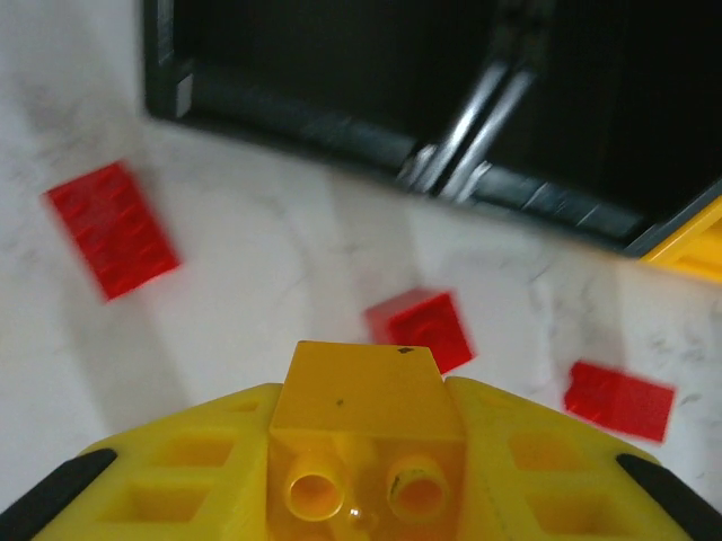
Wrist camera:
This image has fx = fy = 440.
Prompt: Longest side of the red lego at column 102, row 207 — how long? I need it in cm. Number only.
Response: 4.6

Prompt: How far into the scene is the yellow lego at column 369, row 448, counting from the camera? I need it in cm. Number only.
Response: 7.2

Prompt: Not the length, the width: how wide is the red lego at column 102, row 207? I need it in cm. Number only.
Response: 2.9

